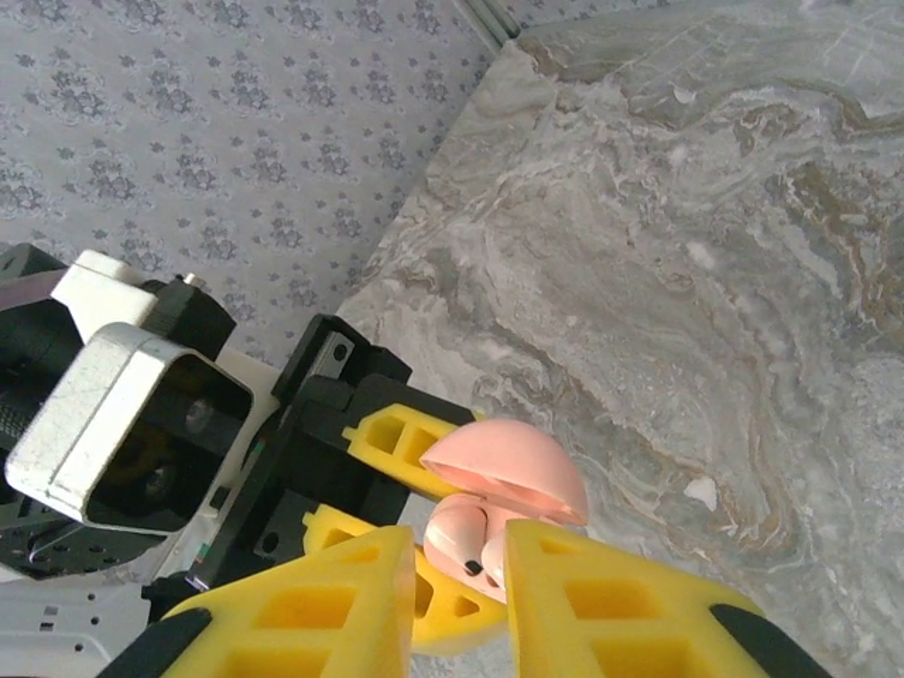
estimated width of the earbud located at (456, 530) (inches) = 0.6
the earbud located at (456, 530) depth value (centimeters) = 13.6
